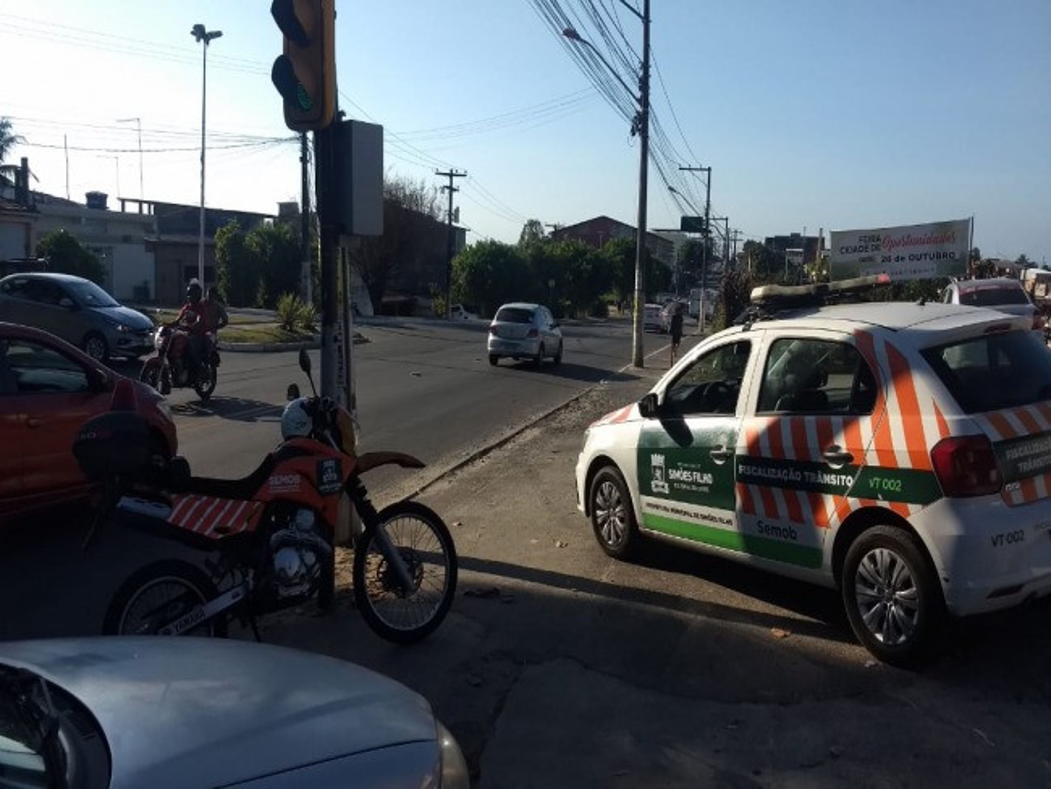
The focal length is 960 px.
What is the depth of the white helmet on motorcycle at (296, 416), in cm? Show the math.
Endpoints: (296, 399), (296, 438)
Actual size ≈ 20.9 cm
Size in the image = 438 - 399 = 39 px
Distance from the camera = focal length × actual size / size in the image = 960 × 20.9 / 39 = 514.5 cm
